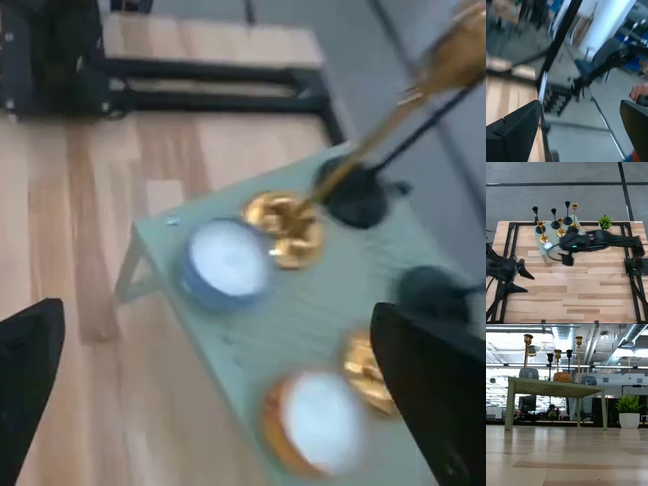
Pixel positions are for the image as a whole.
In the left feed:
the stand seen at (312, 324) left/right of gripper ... Right
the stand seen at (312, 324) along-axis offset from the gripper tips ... 17.6 centimeters
